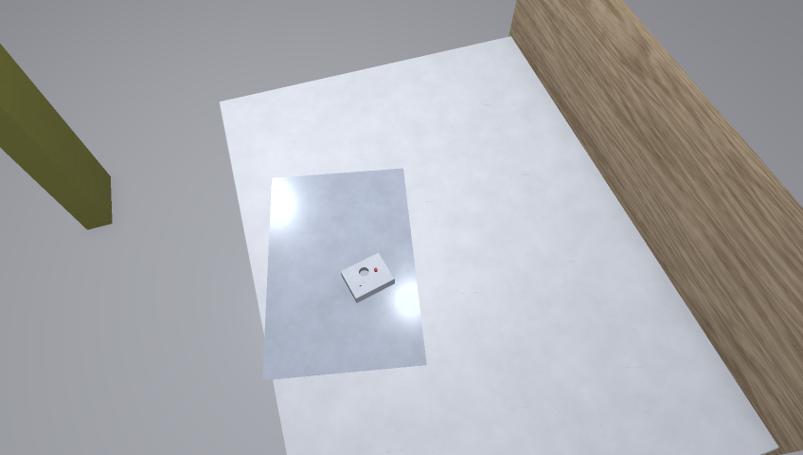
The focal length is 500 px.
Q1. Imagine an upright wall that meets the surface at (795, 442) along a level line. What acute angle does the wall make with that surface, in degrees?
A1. approx. 0°

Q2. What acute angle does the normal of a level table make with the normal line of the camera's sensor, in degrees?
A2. approx. 31°

